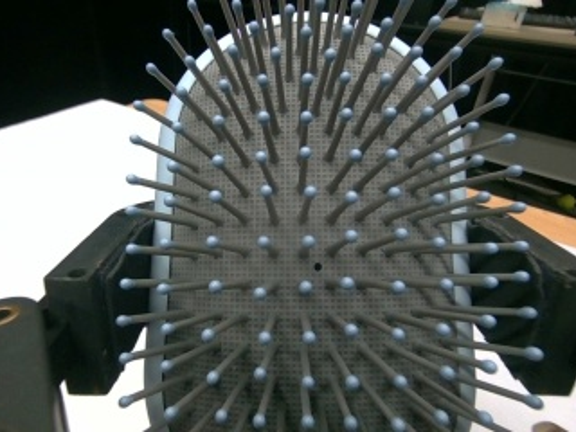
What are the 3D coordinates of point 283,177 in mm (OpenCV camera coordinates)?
(-1, -8, 84)

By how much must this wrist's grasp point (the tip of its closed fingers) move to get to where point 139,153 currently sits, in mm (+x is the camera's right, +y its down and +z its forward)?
(-179, -79, 340)

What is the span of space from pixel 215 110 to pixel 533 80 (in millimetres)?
1662

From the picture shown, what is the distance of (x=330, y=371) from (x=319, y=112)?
0.05 metres

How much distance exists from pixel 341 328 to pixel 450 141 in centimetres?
4.4

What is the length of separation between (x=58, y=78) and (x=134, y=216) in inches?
46.84

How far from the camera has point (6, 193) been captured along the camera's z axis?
1.191ft

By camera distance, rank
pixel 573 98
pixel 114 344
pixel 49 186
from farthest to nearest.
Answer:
pixel 573 98, pixel 49 186, pixel 114 344

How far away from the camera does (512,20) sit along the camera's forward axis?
1049 millimetres

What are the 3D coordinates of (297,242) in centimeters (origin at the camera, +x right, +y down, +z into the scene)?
(0.2, 0.5, 8.2)

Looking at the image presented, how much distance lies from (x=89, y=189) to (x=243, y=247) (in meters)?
0.35

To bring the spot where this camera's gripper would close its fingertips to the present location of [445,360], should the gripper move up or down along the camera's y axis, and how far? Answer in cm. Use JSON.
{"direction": "down", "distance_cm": 2.2}

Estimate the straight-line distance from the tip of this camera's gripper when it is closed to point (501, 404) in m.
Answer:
0.18

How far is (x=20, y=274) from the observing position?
0.902ft

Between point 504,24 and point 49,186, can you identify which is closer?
point 49,186

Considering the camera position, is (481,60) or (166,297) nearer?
(166,297)

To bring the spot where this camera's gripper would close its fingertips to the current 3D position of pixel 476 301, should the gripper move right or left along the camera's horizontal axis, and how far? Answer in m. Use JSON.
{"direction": "right", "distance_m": 0.035}

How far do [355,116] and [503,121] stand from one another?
5.537ft

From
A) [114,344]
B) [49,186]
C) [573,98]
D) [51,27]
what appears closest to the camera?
[114,344]

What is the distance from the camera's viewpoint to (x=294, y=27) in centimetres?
9.6

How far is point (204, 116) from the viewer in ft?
0.27

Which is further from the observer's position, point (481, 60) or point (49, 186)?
point (481, 60)

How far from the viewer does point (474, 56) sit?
1445 millimetres

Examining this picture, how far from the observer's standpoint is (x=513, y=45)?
0.92 meters

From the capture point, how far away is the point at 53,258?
292 millimetres

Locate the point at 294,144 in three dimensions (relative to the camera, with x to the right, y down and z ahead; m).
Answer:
(0.001, -0.015, 0.085)

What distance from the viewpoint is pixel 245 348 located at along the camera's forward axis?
0.08 m
